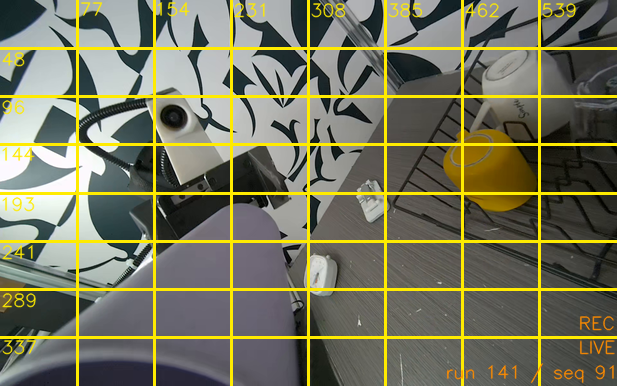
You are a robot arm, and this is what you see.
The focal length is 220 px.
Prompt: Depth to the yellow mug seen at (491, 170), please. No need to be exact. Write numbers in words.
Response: twenty-eight centimetres

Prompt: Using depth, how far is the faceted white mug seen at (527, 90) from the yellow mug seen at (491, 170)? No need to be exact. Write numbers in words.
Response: twelve centimetres

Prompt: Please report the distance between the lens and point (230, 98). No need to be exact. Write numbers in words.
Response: sixty-two centimetres

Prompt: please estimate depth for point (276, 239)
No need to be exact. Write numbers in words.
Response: thirteen centimetres

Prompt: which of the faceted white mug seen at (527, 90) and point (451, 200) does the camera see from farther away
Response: point (451, 200)

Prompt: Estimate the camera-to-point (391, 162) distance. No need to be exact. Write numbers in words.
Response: fifty-nine centimetres

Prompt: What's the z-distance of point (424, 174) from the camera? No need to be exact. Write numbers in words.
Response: forty-eight centimetres

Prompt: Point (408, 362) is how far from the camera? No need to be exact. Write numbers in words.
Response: thirty-six centimetres

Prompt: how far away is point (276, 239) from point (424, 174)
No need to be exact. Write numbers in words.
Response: forty-seven centimetres

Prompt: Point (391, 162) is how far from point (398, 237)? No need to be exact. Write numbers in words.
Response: twenty-one centimetres

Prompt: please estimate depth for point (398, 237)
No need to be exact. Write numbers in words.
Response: forty-seven centimetres

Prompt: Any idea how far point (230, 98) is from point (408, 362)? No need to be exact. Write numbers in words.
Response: sixty-nine centimetres

